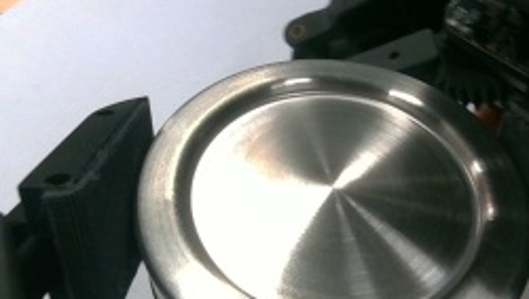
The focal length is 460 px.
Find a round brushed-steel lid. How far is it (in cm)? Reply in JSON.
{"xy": [331, 208], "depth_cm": 8.1}
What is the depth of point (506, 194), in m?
0.082
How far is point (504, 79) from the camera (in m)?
0.106
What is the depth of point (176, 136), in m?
0.088
